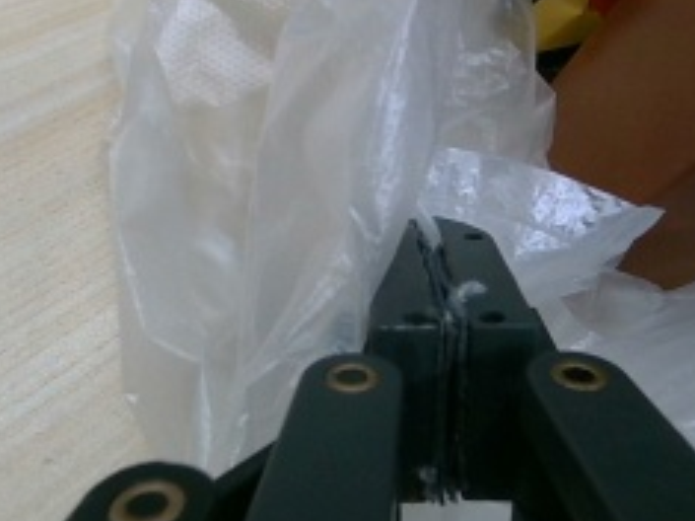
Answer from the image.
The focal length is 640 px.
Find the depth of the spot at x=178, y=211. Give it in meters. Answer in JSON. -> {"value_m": 0.13}
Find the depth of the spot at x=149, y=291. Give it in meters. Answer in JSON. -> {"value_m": 0.12}
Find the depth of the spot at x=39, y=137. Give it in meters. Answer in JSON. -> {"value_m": 0.14}
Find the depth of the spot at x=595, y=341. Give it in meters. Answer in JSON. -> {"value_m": 0.14}
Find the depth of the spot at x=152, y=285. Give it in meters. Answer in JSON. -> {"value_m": 0.12}
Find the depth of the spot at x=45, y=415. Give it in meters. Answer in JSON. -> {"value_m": 0.12}
